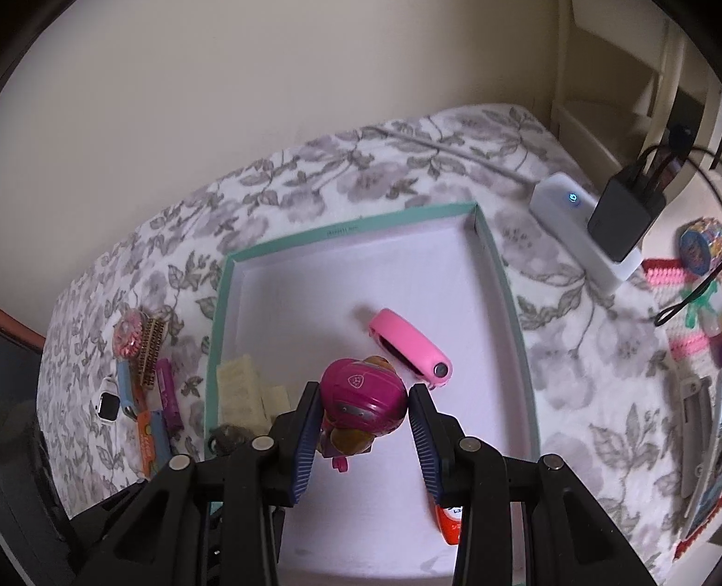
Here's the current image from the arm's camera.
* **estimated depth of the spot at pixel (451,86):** 32.0 cm.
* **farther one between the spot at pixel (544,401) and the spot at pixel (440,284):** The spot at pixel (440,284).
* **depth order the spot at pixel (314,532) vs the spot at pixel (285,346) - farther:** The spot at pixel (285,346).
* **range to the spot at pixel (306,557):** 14.2 cm.
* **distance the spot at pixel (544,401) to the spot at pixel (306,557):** 21.1 cm.
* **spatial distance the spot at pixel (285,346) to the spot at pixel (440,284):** 13.4 cm.
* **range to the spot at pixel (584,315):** 17.6 cm.
